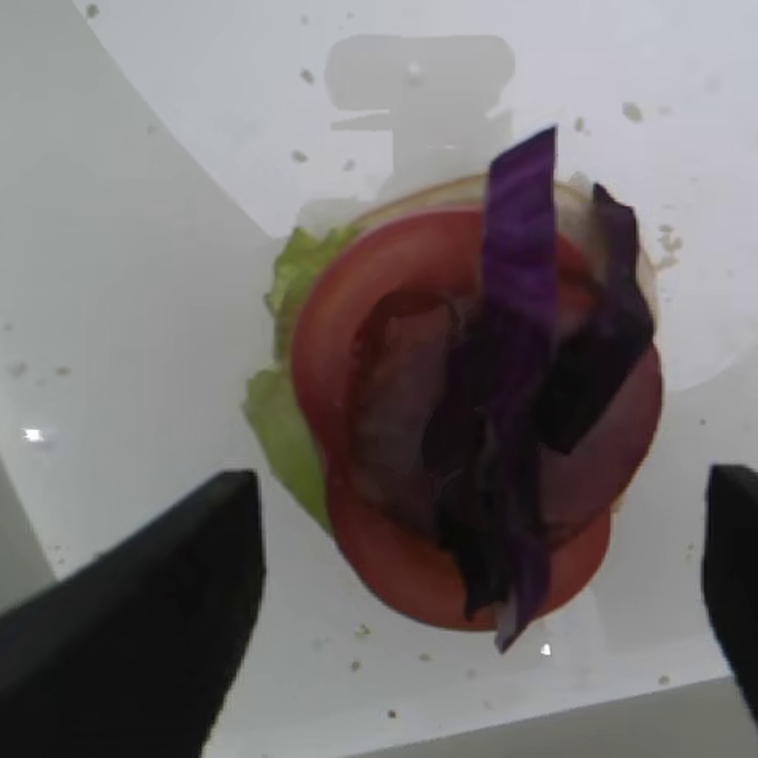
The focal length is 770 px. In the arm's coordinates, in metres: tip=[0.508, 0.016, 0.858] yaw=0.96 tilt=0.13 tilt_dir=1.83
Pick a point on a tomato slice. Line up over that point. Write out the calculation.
Tomato slice: at (389, 317)
Where the gripper would land: (478, 488)
Offset right in the picture ≈ -0.014 m
Offset up in the picture ≈ 0.025 m
Picture right, in the arm's axes = (cos(yaw), sin(yaw)) = (cos(0.96), sin(0.96)) = (0.574, 0.819)
Picture up, in the arm's axes = (-sin(yaw), cos(yaw)) = (-0.819, 0.574)
Move = offset right × picture right + offset up × picture up = -0.014 × (0.574, 0.819) + 0.025 × (-0.819, 0.574) = (-0.029, 0.003) m
Target = tip + move = (0.508, 0.016) + (-0.029, 0.003) = (0.479, 0.019) m
Length of the move = √((-0.029)² + 0.003²) = 0.029 m
Already lined up (within 0.02 m)? 0.029 ≥ 0.02, so no
